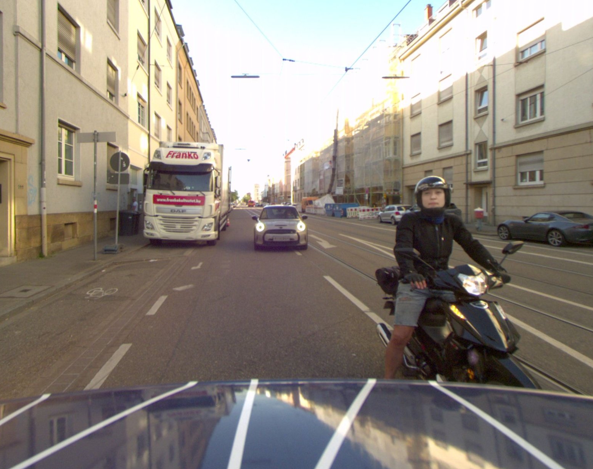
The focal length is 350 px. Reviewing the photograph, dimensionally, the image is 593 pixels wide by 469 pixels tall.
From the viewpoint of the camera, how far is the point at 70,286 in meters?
6.22

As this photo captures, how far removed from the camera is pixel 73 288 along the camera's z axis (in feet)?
20.3

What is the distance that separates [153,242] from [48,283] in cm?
553

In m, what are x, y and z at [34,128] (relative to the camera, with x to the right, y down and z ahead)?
(-6.74, -2.68, 7.90)

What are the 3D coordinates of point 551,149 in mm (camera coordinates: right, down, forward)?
(11827, -4120, 17783)

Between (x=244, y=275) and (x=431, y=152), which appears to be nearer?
(x=244, y=275)

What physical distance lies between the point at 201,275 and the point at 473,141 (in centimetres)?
2132

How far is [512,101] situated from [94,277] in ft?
72.0

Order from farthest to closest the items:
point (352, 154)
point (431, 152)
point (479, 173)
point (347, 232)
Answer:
point (352, 154)
point (431, 152)
point (479, 173)
point (347, 232)

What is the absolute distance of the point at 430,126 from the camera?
27.7m

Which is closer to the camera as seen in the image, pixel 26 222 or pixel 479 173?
pixel 26 222

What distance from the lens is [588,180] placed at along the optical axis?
1622 cm

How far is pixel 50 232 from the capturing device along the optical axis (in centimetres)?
883

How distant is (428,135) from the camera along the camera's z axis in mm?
28142

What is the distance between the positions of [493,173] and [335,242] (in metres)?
12.7

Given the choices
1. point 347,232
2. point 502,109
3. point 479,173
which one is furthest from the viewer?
point 479,173

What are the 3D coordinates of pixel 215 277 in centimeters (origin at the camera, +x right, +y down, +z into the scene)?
(-188, 95, 769)

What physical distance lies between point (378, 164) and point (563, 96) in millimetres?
16672

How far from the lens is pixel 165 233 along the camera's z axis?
11041 millimetres

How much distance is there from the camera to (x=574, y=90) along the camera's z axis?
54.0 ft

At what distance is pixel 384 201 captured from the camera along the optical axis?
34245 mm

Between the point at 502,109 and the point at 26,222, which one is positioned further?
the point at 502,109

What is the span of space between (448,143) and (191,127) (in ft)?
81.3
